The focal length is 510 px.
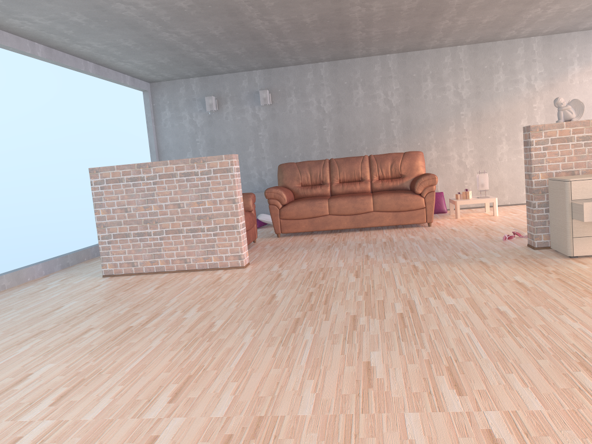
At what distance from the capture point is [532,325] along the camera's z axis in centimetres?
256

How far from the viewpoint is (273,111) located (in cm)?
820

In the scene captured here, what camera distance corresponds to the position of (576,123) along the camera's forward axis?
424cm

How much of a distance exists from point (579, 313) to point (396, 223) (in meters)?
3.78

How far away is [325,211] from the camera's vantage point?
6515 mm

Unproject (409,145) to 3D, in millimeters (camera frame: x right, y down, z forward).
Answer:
(1768, -1192, 7978)

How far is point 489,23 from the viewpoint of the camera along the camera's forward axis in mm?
6536

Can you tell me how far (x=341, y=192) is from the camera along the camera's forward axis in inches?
277

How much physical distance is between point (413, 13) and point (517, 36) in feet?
8.35

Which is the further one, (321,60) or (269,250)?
(321,60)

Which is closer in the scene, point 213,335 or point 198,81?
point 213,335

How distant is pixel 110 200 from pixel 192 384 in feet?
10.2

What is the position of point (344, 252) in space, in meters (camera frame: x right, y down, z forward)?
(0.49, 0.31, 5.09)

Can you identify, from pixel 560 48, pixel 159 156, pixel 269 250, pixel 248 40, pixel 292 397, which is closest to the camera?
pixel 292 397

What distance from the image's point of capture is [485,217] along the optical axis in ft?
22.4

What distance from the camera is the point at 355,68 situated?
7.95 m

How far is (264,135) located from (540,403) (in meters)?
6.93

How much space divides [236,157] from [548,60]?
17.8 feet

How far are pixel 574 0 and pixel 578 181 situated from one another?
3.13m

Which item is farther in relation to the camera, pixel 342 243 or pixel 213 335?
pixel 342 243

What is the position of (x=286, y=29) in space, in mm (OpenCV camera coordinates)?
(-110, -2219, 5901)

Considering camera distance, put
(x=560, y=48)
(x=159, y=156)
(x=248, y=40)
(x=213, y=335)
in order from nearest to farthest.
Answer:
(x=213, y=335)
(x=248, y=40)
(x=560, y=48)
(x=159, y=156)

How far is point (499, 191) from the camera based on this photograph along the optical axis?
7879 mm
